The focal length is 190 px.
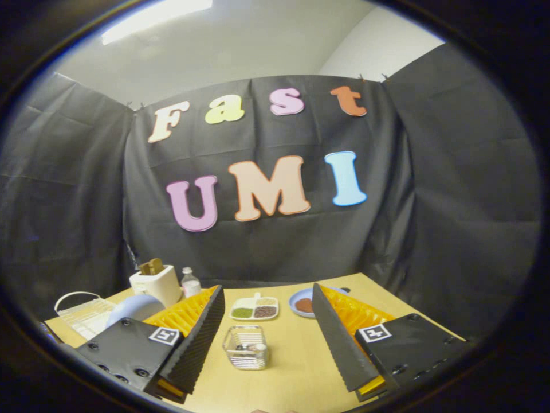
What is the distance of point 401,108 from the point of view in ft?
2.58

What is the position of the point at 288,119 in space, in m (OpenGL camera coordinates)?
(0.074, 0.540, -0.916)

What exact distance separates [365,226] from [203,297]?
83.4cm

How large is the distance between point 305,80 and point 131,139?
121.2 cm

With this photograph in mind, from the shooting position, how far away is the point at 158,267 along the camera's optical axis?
601 mm

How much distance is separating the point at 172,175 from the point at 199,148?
22.3cm

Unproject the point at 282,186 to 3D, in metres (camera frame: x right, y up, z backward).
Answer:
(0.034, 0.108, -0.885)

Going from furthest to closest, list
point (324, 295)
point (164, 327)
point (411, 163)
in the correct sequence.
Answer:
point (411, 163) > point (324, 295) > point (164, 327)

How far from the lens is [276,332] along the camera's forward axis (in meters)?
0.39

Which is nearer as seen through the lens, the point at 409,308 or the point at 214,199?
the point at 409,308

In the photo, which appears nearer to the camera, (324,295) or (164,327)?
(164,327)

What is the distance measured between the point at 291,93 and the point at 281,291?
1188 mm

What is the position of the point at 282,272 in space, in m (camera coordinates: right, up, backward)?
(0.039, -0.371, -0.874)

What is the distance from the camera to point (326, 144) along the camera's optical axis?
0.89 m

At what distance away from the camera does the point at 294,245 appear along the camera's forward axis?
866 mm

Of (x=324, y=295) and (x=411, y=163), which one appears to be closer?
(x=324, y=295)

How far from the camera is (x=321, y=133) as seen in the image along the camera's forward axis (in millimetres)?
893

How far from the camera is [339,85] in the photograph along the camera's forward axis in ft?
3.02

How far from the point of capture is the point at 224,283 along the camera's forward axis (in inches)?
34.97

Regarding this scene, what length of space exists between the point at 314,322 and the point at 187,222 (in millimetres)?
803

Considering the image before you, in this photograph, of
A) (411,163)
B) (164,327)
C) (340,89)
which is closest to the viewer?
(164,327)

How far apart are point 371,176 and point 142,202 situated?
49.06 inches

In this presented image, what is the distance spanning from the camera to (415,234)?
77.2 centimetres
